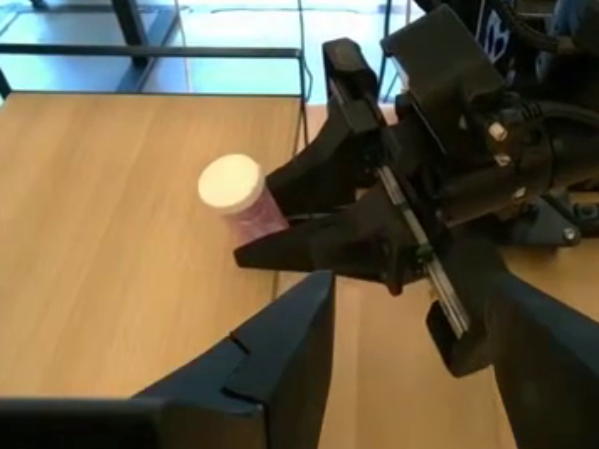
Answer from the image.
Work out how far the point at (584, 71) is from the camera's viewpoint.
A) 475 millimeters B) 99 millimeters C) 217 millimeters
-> C) 217 millimeters
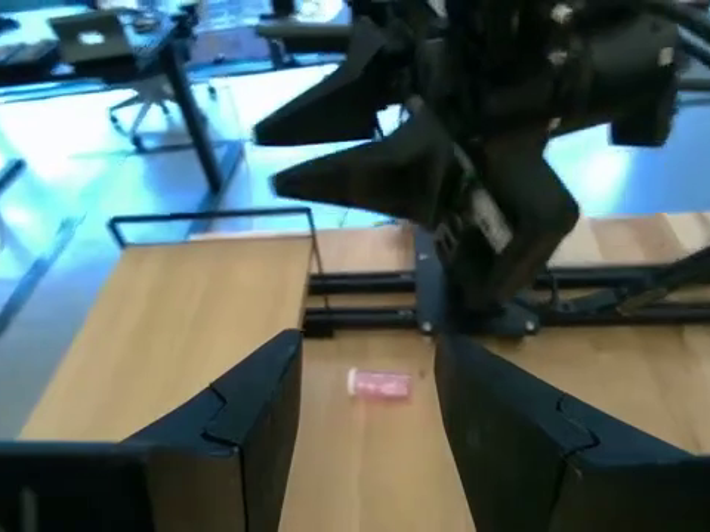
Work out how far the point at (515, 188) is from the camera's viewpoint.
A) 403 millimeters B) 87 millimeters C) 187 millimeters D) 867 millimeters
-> C) 187 millimeters
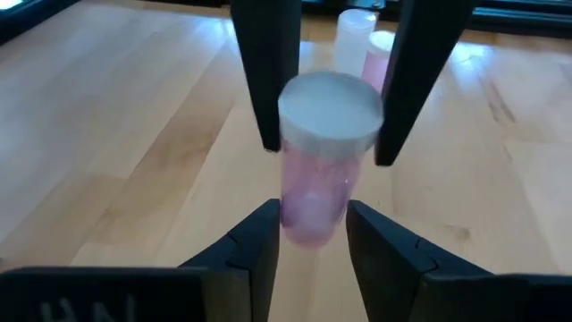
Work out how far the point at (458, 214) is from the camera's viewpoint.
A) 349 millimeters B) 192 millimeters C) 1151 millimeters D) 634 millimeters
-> B) 192 millimeters
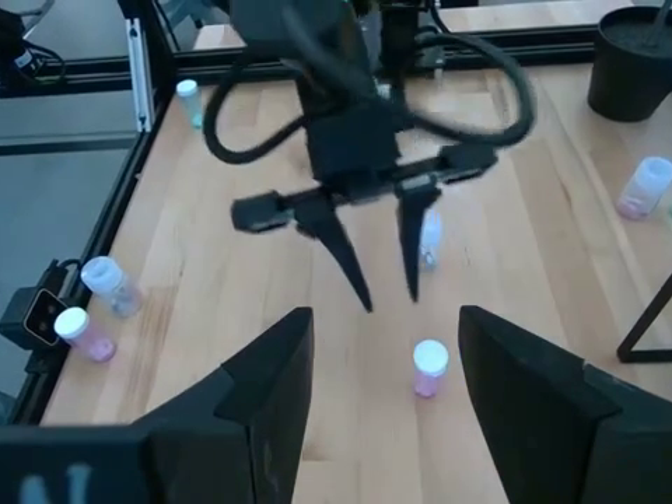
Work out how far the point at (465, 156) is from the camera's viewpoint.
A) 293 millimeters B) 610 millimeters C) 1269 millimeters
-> A) 293 millimeters
